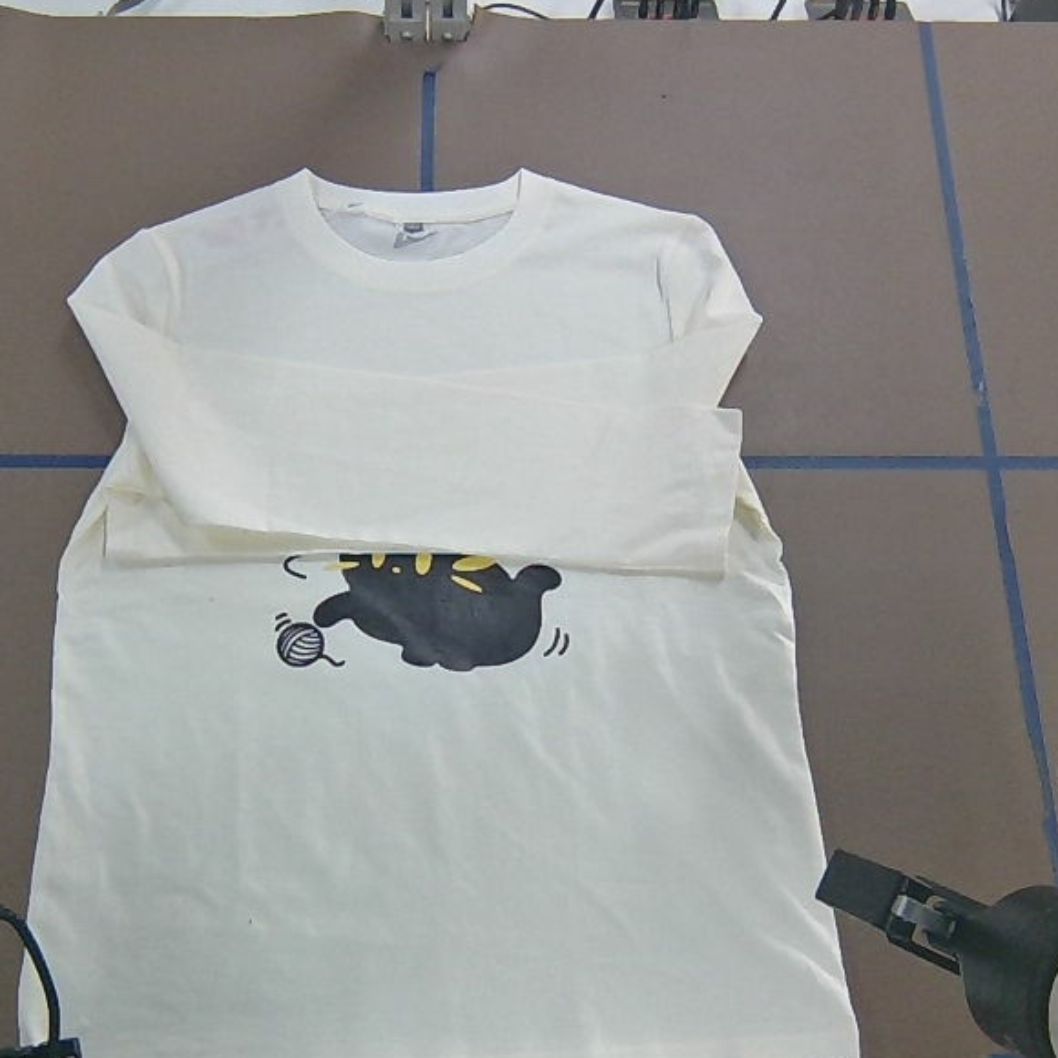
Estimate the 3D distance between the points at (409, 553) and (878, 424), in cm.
34.9
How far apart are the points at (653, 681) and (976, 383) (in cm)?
34.0
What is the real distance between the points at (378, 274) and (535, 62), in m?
0.240
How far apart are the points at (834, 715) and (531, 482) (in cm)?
25.7
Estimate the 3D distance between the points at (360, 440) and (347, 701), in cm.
19.0
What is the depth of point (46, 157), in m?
0.987
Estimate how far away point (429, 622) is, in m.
0.853
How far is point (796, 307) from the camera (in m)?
0.943
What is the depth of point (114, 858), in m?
0.796
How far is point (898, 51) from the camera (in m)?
1.030
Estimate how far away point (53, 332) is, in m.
0.934
